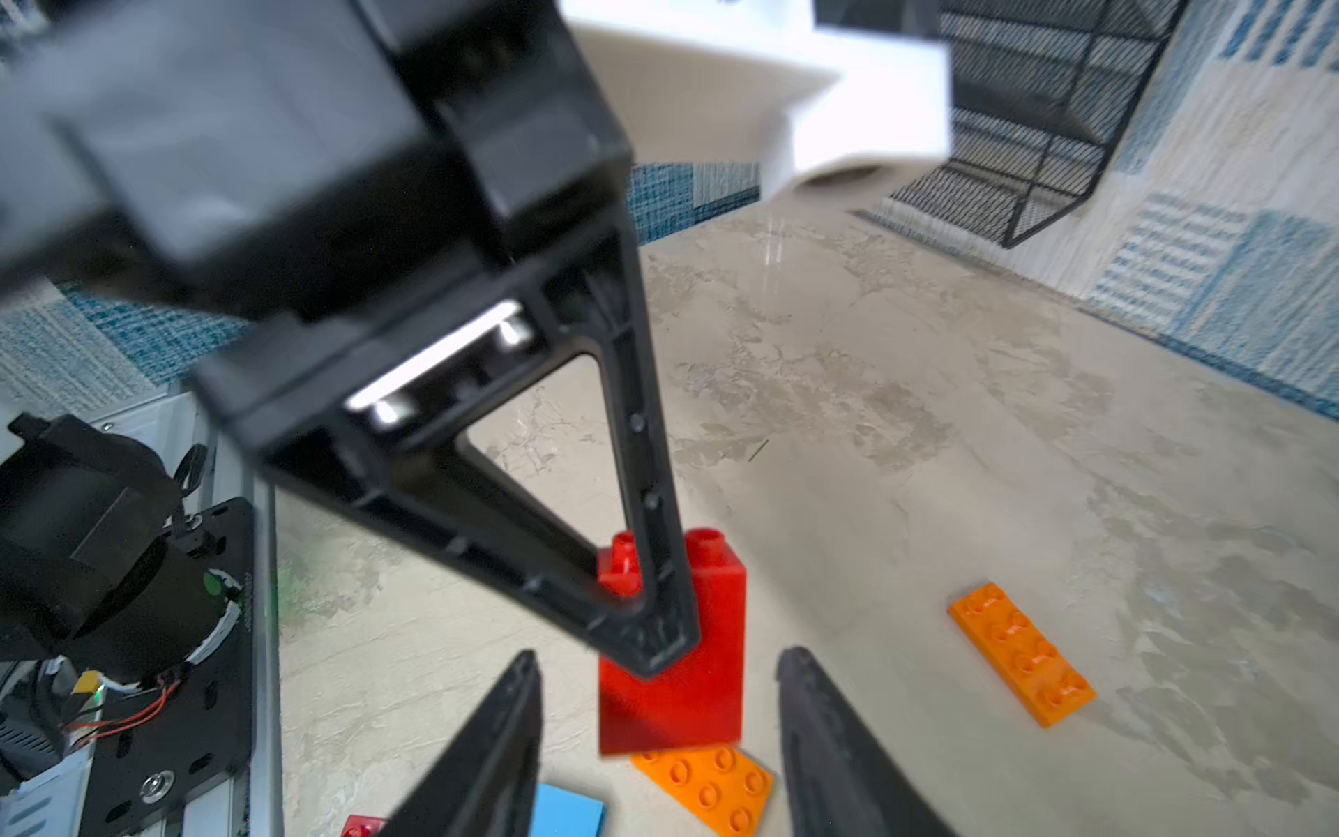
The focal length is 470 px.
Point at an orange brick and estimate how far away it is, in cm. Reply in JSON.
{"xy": [1053, 690], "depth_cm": 24.2}
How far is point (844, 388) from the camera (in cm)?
42.0
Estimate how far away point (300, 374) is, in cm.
6.2
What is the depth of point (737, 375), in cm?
44.3
